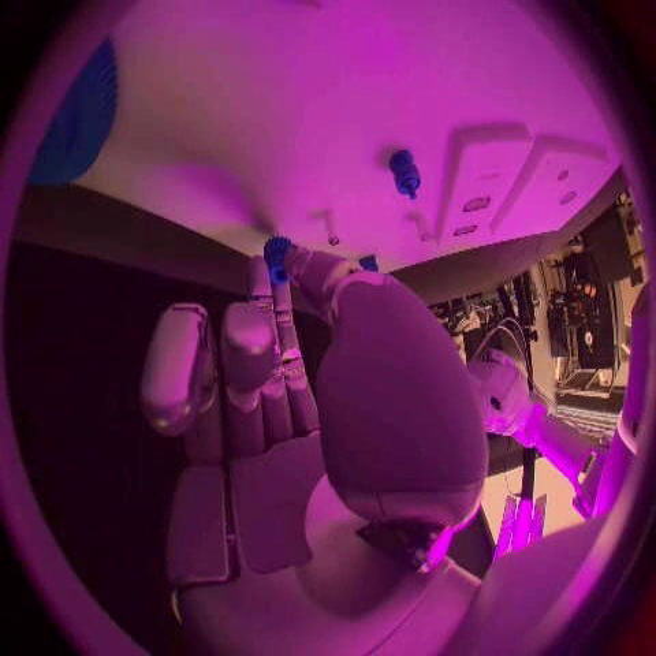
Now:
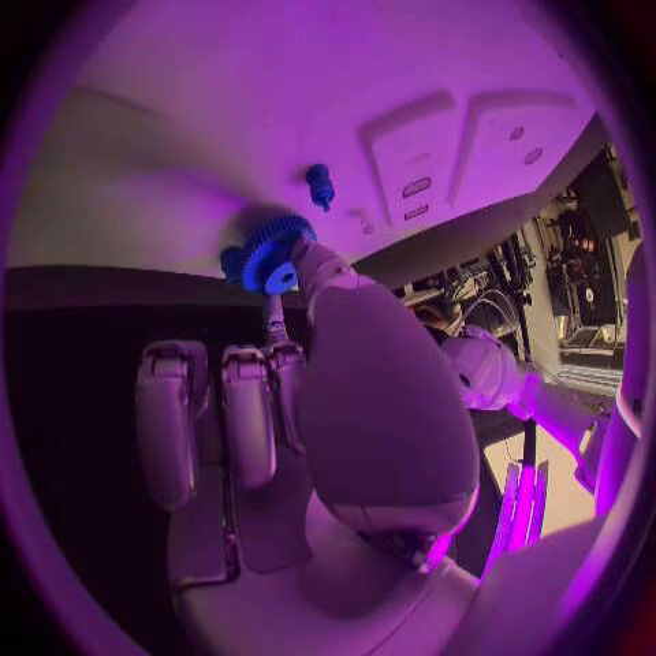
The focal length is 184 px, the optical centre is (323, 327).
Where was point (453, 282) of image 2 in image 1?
[456, 312]
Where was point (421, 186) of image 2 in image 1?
[479, 205]
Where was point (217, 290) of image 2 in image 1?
[242, 275]
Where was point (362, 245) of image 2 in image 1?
[402, 255]
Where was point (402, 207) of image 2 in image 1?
[457, 222]
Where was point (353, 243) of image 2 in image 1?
[395, 252]
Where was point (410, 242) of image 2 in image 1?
[443, 262]
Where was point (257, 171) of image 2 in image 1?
[349, 134]
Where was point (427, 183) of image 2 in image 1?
[485, 203]
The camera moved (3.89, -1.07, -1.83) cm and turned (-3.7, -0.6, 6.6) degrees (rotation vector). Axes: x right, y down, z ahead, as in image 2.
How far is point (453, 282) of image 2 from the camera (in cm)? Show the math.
In image 1: (456, 312)
Lens distortion: too large to triangulate
Depth by eye ≈ 118.7 cm
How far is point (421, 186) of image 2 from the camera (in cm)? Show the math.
In image 1: (479, 205)
Lens distortion: too large to triangulate
Depth by eye ≈ 11.3 cm
